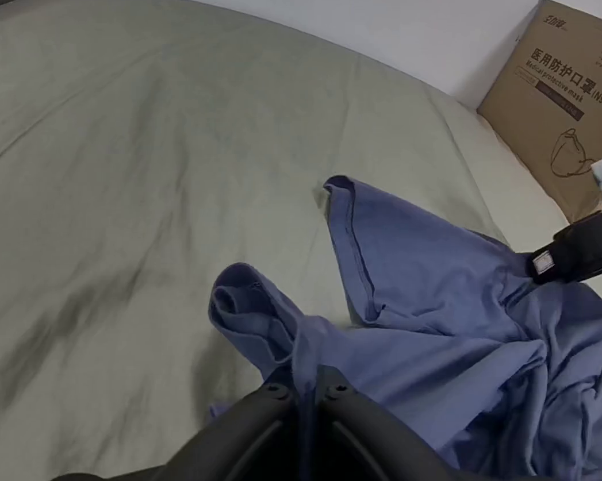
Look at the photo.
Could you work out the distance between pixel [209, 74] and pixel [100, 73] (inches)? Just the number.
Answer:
5.5
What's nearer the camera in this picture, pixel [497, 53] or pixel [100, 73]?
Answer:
pixel [100, 73]
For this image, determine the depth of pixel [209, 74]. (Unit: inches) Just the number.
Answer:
14.9
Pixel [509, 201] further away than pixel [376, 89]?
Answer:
Nope.
